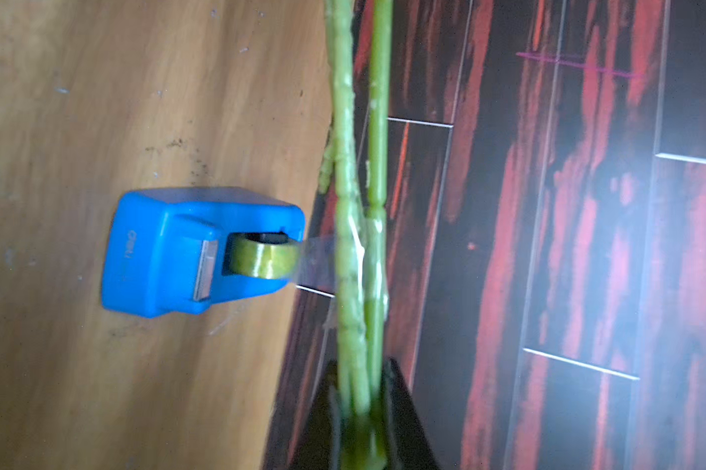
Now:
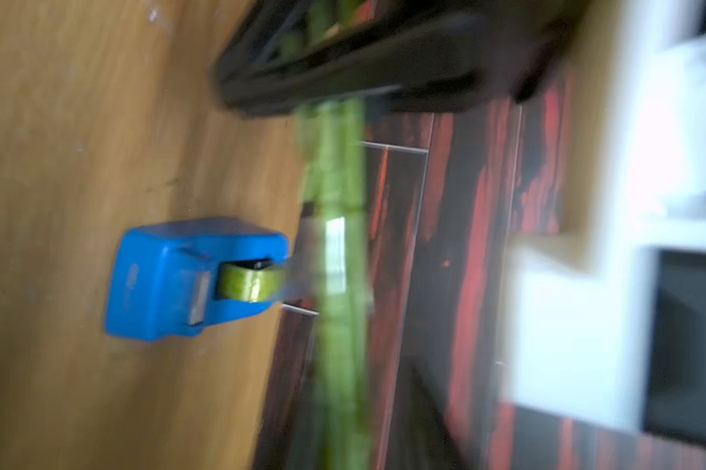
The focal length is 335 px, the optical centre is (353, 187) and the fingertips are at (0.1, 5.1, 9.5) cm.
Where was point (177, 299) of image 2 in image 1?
[181, 271]
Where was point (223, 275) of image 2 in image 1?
[232, 248]
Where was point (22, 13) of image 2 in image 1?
out of view
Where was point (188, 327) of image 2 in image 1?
[193, 303]
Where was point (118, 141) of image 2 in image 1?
[111, 87]
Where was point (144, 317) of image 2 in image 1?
[144, 289]
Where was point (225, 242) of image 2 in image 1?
[235, 211]
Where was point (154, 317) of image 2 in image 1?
[154, 290]
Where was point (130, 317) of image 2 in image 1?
[128, 289]
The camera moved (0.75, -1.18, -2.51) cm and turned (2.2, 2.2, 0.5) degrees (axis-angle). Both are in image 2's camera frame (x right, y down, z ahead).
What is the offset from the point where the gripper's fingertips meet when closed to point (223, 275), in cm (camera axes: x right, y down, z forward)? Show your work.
Match in image 1: (232, 248)
Lens distortion: small, but non-square pixels can throw off triangulation
Depth ≈ 20.8 cm
Right of the camera ≈ -8.1 cm
Down from the camera ≈ 5.1 cm
Offset = (right, down, depth) − fingertips = (-8.1, 5.1, 20.8) − (0.1, 5.1, 9.5) = (-8.2, 0.0, 11.3) cm
Would closing now pinch that exact spot? no
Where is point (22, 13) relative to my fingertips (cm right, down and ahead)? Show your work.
Match in image 1: out of view, so can't triangulate
Depth ≈ 11.7 cm
Right of the camera ≈ -11.7 cm
Down from the camera ≈ -5.7 cm
Offset = (right, down, depth) − fingertips = (-11.7, -5.7, 11.7) − (0.1, 5.1, 9.5) = (-11.8, -10.8, 2.2) cm
Would closing now pinch that exact spot? no
